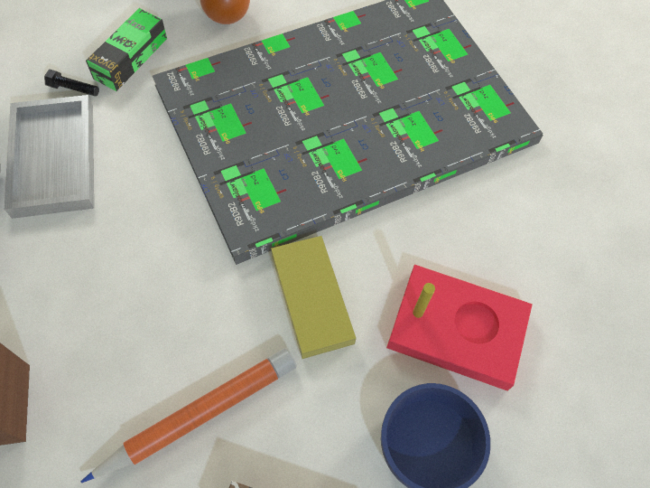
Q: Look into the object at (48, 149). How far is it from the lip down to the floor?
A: 0.8cm
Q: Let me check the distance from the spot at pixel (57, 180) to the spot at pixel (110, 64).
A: 9.6cm
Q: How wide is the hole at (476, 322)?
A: 2.8cm
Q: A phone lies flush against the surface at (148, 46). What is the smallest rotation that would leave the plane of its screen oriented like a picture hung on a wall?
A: 0°
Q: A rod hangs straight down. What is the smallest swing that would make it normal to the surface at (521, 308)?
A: 0°
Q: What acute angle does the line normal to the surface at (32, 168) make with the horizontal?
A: 90°
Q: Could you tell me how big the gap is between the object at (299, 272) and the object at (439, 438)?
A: 4.5cm
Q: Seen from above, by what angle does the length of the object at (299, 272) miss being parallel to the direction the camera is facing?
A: 21°
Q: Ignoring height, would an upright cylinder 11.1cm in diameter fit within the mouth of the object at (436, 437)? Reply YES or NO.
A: NO
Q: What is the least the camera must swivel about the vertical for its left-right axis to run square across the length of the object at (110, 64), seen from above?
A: 27°
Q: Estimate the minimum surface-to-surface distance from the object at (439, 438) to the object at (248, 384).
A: 6.1cm
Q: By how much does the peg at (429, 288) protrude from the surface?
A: 4.0cm
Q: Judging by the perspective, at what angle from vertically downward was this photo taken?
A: 27°
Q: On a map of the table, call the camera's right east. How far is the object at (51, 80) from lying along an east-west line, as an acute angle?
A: 18°
